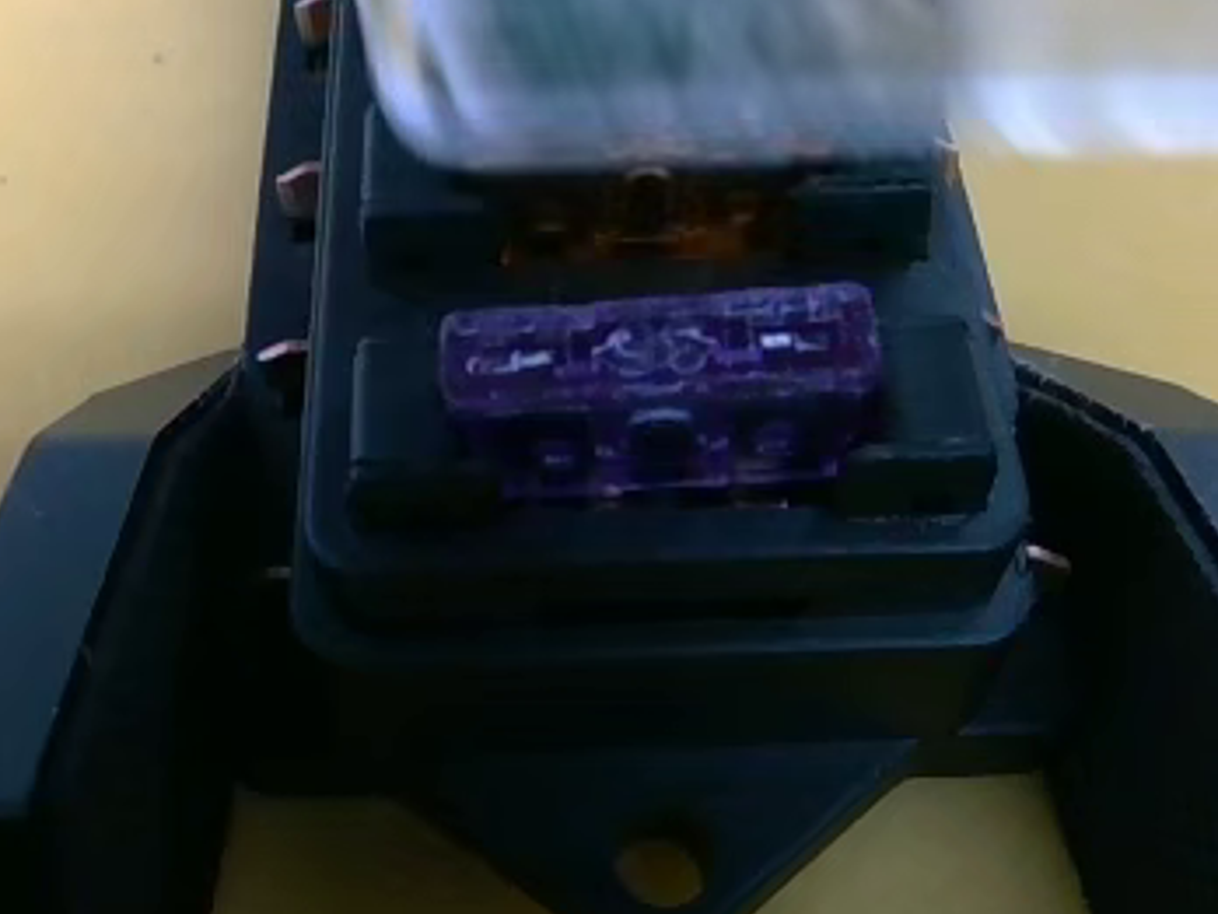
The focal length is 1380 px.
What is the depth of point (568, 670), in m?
0.072
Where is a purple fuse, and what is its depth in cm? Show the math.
Location: (743, 390)
Edge pixels: (451, 408), (877, 382)
Apparent size = sqrt((877 - 451)^2 + (408 - 382)^2) = 427 px
Actual size ≈ 2.1 cm
Distance from the camera = focal length * actual size / apparent size = 1380 * 2.1 / 427 = 6.8 cm
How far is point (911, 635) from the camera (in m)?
0.071
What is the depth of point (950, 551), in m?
0.069
